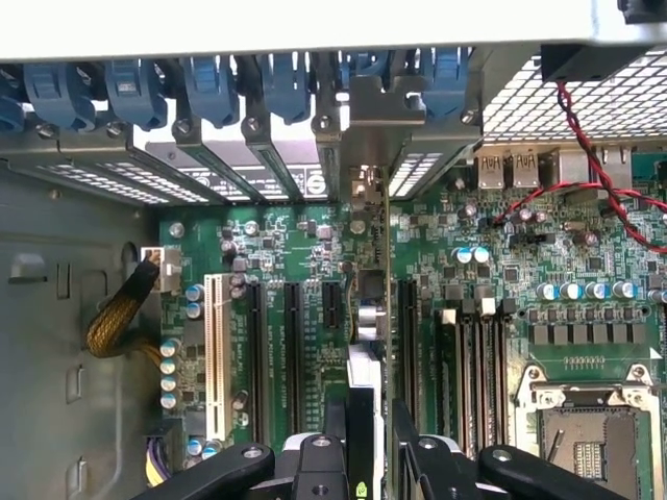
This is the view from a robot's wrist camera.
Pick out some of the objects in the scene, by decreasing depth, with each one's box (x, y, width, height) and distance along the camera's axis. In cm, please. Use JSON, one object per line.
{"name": "green computer motherboard", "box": [160, 186, 507, 313], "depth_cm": 21.8}
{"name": "blue plastic slot clip", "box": [341, 51, 50, 38], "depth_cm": 10.9}
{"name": "blue plastic slot clip", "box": [260, 53, 51, 72], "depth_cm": 10.6}
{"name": "blue plastic slot clip", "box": [181, 56, 59, 72], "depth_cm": 10.5}
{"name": "blue plastic slot clip", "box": [24, 63, 72, 68], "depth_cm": 10.5}
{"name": "blue plastic slot clip", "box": [105, 58, 63, 73], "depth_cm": 10.4}
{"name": "blue plastic slot clip", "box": [420, 48, 49, 73], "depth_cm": 10.1}

